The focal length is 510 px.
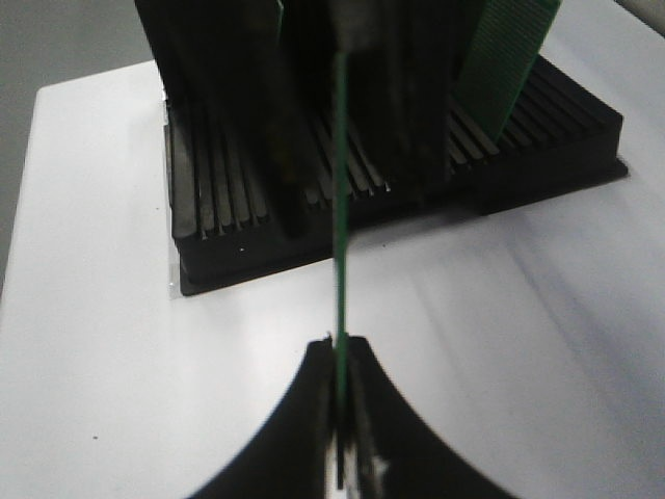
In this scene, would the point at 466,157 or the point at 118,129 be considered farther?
the point at 118,129

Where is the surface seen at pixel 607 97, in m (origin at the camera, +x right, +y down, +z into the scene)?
(0.191, -0.097, 0.356)

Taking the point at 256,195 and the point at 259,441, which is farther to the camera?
the point at 256,195

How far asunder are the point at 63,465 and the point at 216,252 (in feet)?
0.393

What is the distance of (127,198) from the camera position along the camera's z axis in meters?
0.343

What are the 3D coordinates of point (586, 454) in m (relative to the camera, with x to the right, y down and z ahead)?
(0.107, 0.090, 0.214)

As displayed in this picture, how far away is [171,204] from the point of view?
28.7cm

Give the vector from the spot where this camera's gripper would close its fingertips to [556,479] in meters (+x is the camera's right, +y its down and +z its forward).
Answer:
(0.089, 0.066, 0.093)

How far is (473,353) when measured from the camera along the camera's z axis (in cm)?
24.7

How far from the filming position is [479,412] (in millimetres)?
230

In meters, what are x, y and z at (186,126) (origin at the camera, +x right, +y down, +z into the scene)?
(-0.096, -0.074, 0.344)

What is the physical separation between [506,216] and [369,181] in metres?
0.085

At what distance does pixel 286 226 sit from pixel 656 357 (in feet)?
0.718

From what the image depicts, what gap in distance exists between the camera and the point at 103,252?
1.030 feet

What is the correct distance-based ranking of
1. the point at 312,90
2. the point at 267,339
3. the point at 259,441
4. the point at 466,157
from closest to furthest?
the point at 259,441
the point at 267,339
the point at 466,157
the point at 312,90

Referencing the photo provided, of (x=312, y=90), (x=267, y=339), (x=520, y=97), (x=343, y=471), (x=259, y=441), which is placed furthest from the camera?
(x=312, y=90)

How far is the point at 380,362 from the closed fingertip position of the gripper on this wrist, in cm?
13.8

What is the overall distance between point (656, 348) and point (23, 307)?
0.330 m

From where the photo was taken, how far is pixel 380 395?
87 mm

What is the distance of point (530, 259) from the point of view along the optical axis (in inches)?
10.94

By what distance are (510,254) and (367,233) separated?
80 mm

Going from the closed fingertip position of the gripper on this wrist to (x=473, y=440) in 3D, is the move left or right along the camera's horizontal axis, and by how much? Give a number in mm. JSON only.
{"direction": "right", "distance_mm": 59}

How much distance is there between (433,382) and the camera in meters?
0.240

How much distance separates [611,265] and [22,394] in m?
0.308

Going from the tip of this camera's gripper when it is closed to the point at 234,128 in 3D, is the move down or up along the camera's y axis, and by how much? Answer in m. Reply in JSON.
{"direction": "up", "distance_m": 0.049}

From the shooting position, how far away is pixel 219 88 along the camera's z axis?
7.7 centimetres

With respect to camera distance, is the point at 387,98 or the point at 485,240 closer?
the point at 387,98
